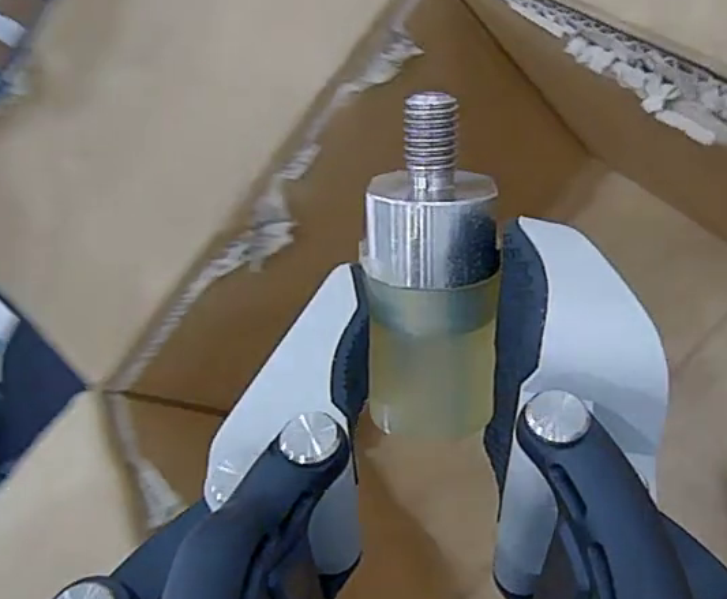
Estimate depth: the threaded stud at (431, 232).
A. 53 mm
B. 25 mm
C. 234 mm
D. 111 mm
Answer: D
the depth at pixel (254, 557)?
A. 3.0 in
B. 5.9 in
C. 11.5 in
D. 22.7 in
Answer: A
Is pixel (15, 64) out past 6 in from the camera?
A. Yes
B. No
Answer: A
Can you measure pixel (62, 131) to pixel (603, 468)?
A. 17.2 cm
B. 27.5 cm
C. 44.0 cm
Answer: B
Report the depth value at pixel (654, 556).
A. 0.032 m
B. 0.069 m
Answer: B
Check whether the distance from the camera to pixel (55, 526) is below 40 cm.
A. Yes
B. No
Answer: A
